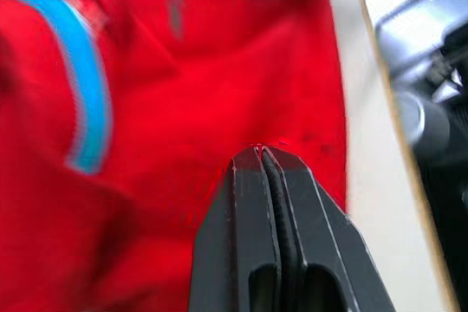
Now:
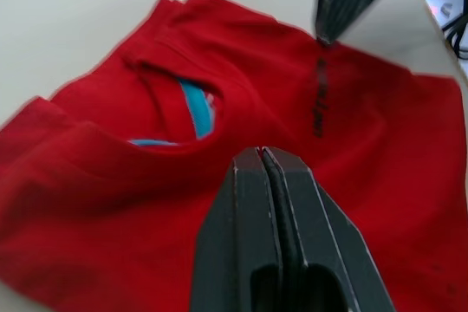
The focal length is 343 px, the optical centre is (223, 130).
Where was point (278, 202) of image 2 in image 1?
on the gripper
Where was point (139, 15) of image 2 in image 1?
out of view
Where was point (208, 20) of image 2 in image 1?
out of view
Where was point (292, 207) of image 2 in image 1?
on the gripper
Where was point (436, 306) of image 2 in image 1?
hidden
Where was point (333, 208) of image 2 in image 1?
on the gripper
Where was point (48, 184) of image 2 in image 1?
out of view
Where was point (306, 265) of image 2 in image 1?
on the gripper
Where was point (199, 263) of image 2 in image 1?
on the gripper
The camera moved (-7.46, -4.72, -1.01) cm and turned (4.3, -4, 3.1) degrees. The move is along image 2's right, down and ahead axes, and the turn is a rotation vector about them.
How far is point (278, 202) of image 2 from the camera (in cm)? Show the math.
Same point in image 1: it moves with the camera, so can't triangulate
Estimated depth: about 6.8 cm
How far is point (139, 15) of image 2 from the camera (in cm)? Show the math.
Same point in image 1: out of view, so can't triangulate
Estimated depth: about 23.8 cm
